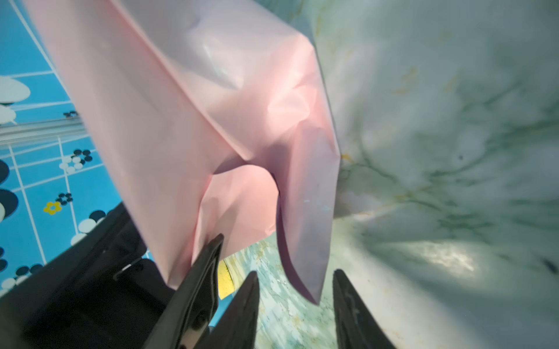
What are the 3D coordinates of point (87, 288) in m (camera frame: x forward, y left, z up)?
(0.112, 0.116, -0.063)

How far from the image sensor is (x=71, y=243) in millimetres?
523

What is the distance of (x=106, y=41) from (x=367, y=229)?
119 mm

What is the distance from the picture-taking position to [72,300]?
4.14 inches

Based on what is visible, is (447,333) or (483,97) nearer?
(483,97)

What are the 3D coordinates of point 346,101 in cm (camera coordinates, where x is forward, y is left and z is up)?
(8.4, -2.4, 2.8)

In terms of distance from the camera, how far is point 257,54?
8.1cm

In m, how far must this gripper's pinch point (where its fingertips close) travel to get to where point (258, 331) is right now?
0.371

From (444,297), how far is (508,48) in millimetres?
77

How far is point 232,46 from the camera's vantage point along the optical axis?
78mm

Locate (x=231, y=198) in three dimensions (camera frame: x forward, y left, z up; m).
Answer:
(0.112, 0.034, -0.015)

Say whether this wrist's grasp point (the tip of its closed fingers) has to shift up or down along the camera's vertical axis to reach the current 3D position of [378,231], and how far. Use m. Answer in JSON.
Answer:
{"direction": "up", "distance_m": 0.025}

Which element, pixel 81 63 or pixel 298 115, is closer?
pixel 81 63

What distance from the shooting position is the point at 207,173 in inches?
3.91

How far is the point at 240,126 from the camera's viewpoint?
0.308 ft

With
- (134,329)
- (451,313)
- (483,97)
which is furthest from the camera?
(134,329)

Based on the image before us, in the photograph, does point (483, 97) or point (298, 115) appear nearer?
point (483, 97)

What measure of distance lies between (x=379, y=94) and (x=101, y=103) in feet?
0.317

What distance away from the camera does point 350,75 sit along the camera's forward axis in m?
0.080

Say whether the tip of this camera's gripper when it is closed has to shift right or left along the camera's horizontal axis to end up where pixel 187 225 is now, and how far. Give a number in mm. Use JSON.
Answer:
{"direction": "left", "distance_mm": 55}

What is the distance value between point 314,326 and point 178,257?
136 mm

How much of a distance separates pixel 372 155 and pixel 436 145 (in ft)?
0.073

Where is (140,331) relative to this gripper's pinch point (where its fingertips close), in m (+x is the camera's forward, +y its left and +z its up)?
(0.018, 0.088, -0.037)

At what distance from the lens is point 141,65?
69 mm

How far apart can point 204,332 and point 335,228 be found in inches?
3.77

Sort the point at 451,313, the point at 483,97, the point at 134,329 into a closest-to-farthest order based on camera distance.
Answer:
1. the point at 483,97
2. the point at 451,313
3. the point at 134,329

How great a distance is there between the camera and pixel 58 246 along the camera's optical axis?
50.9 cm
